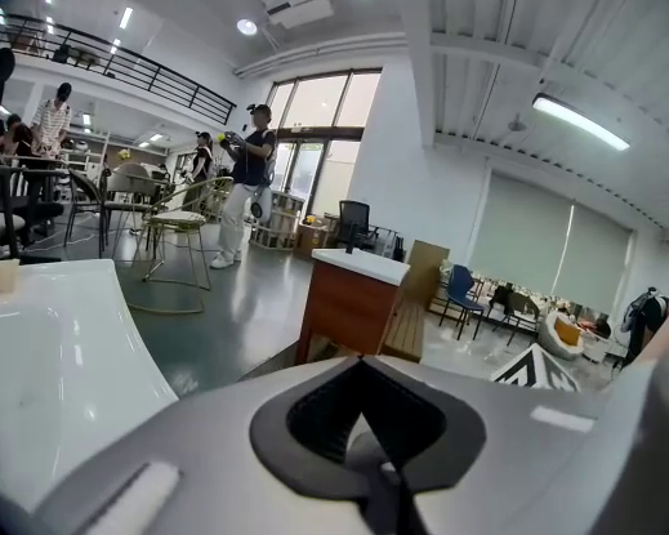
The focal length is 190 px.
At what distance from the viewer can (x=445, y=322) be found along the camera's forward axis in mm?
2486

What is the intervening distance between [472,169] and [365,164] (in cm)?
186.6

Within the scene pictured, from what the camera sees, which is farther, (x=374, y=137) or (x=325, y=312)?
(x=374, y=137)

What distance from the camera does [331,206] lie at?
394.3cm

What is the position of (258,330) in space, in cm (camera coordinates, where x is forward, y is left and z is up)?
(97.4, 39.9, -32.9)

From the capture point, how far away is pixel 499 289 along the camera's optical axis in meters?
2.55

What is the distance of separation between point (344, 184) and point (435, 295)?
274.4 cm

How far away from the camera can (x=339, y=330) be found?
85.9 centimetres

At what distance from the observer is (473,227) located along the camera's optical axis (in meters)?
2.58

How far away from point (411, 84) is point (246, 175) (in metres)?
3.57

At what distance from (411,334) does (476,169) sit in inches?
111.42

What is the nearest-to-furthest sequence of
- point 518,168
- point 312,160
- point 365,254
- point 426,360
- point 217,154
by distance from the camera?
point 365,254
point 426,360
point 518,168
point 312,160
point 217,154

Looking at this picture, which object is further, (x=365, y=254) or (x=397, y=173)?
(x=397, y=173)

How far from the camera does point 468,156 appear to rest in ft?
8.11

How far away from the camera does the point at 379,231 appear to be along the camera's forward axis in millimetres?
3178

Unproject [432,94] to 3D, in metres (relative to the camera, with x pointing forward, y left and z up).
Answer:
(1.534, -1.038, 1.927)

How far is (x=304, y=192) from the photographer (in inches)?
166.77

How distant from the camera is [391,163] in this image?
9.977 feet

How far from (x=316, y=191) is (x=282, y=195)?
4.830 feet

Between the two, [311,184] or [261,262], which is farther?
[311,184]

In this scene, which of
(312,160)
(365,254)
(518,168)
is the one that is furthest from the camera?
(312,160)

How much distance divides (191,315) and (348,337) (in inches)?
32.44

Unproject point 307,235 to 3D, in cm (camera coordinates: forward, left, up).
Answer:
(310.5, 44.0, 51.8)
